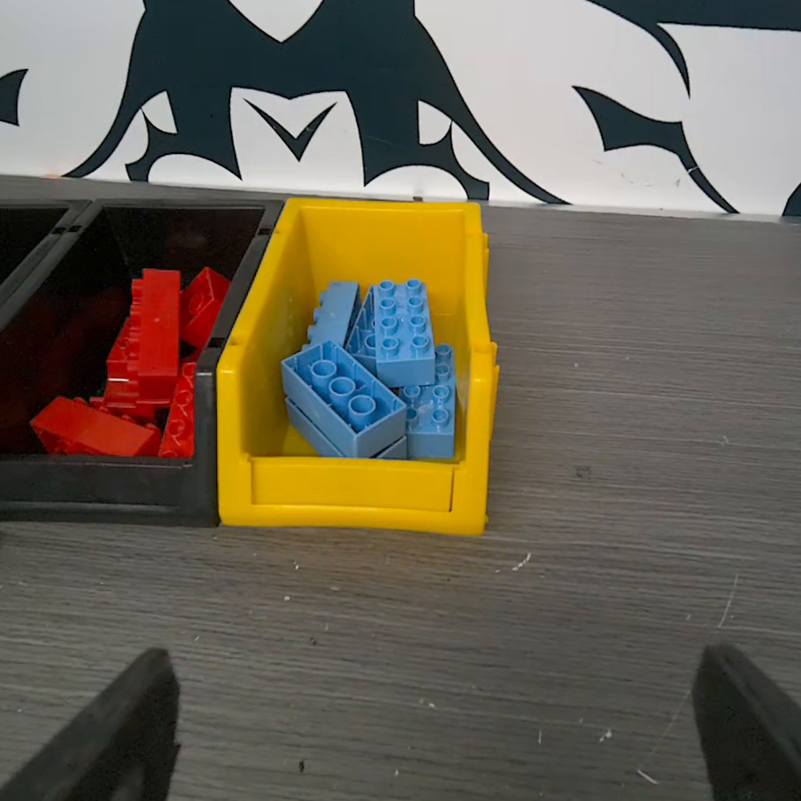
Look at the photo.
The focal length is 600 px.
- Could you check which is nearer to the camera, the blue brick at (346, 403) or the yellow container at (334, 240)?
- the blue brick
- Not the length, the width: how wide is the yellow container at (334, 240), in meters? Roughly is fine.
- approx. 0.12 meters
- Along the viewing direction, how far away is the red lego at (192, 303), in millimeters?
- approx. 346 millimeters
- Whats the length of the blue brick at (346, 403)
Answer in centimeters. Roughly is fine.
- approx. 7 centimeters
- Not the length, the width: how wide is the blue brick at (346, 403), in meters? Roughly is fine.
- approx. 0.04 meters
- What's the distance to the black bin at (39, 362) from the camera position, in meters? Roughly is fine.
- approx. 0.31 meters
